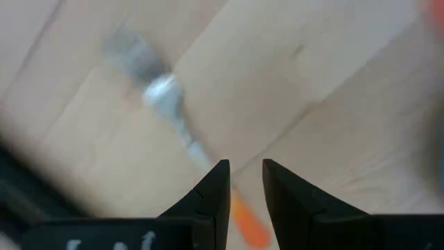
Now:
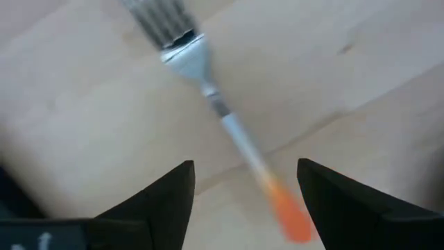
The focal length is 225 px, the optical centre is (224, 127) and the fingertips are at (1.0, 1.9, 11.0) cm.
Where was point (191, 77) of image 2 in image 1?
[166, 114]
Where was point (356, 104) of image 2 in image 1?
[326, 91]
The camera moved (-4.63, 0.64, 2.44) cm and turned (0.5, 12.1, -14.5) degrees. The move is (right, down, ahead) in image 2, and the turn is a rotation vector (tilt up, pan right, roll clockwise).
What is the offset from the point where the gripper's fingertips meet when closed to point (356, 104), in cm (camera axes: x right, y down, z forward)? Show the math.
In image 1: (326, 91)
Lens distortion: small
Without the rotation = (326, 91) rotated by (-0.5, -12.1, 14.5) degrees = (278, 115)
Disparity in x = 278 - 356 = -78 px
Pixels from centre = 278 - 224 = 54 px
Depth = (focal length * move right - pixels from centre * move ahead) / disparity = (225 * (-4.63) - 54 * 2.44) / (-78) = (-1041.75 - 131.76) / (-78) = -1173.51 / (-78) = 15.0 cm
Right of the camera = (x - centre x) * depth / focal length = (356 - 224) * 15.0 / 225 = 8.8 cm
Down from the camera = (y - centre y) * depth / focal length = (104 - 127) * 15.0 / 225 = -1.5 cm
Offset = (right, down, depth) - fingertips = (8.8, -1.5, 15.0) - (1.0, 1.9, 11.0) = (7.8, -3.4, 4.0) cm
Between the fingers? no
